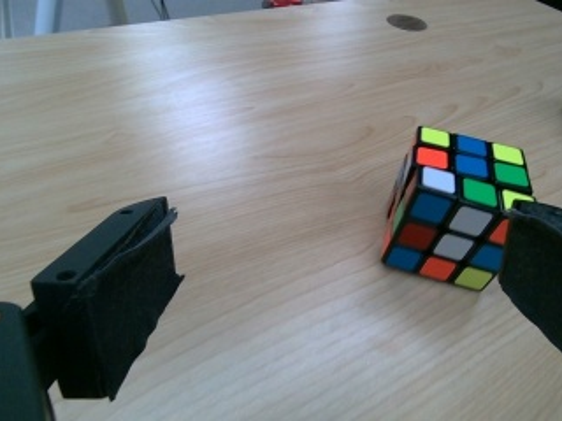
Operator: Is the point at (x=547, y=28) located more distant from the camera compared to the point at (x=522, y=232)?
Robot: yes
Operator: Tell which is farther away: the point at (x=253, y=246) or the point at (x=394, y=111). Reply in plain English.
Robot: Measured from the camera, the farther of the point at (x=253, y=246) and the point at (x=394, y=111) is the point at (x=394, y=111).
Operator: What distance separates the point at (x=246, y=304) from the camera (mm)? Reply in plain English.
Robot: The camera is separated from the point at (x=246, y=304) by 186 mm.
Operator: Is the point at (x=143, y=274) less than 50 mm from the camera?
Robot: no
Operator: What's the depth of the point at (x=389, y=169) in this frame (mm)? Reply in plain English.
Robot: In this image, the depth of the point at (x=389, y=169) is roughly 260 mm.
